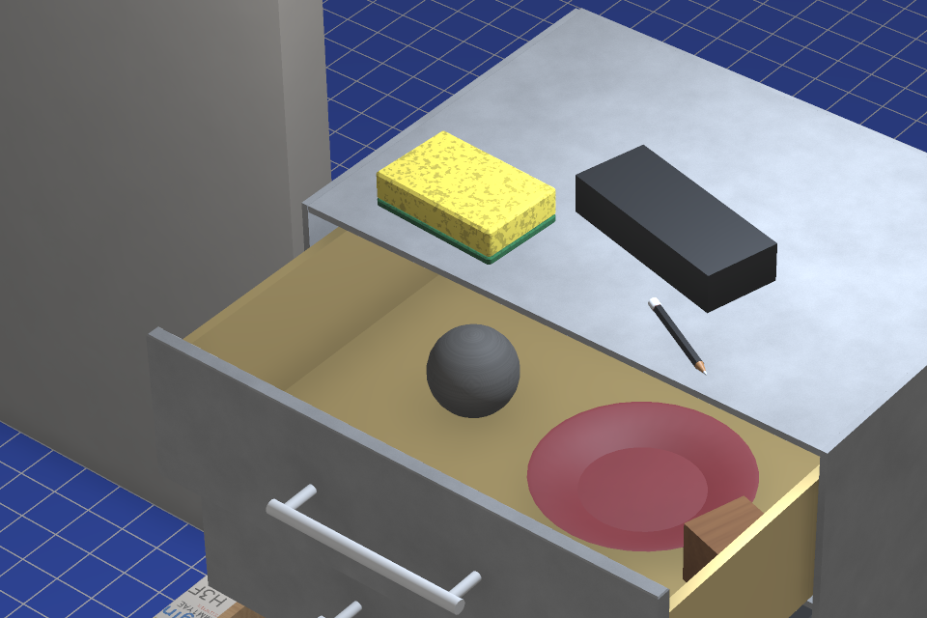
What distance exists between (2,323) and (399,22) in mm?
1032

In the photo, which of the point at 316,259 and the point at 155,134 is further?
the point at 155,134

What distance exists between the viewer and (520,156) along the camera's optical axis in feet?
8.700

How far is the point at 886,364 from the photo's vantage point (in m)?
2.455

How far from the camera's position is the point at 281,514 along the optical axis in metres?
2.448

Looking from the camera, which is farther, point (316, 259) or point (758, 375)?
point (316, 259)

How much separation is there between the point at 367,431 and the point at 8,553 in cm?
184.4

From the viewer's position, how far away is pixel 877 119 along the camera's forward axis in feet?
16.617

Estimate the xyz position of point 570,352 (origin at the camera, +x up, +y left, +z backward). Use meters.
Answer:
(-0.032, -0.078, -2.681)

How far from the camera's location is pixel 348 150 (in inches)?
198.07

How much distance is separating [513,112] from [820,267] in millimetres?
285

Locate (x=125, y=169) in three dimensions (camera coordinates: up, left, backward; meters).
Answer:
(0.157, 0.380, -4.141)

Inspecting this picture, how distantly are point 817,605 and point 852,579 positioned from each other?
3.9 centimetres

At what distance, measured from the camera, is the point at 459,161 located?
2.598 metres

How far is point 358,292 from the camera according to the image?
2681 millimetres

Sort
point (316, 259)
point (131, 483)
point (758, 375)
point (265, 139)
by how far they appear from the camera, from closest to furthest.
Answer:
point (758, 375), point (316, 259), point (265, 139), point (131, 483)

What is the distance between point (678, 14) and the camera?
5281 mm
